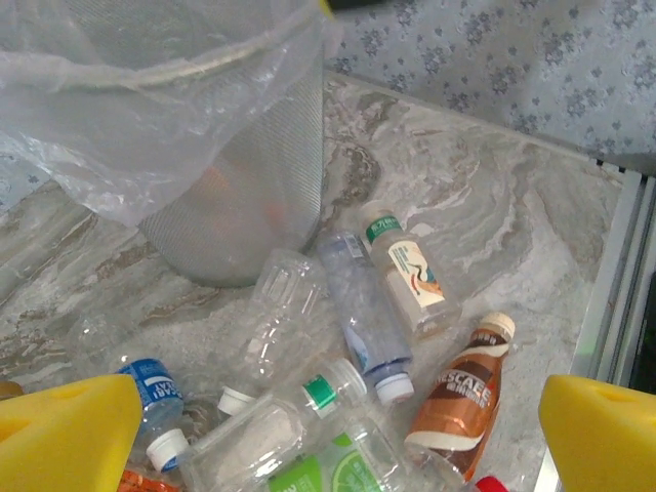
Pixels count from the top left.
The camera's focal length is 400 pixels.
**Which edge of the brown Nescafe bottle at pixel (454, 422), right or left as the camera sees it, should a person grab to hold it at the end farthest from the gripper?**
right

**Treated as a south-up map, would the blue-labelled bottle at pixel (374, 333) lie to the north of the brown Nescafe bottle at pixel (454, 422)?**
no

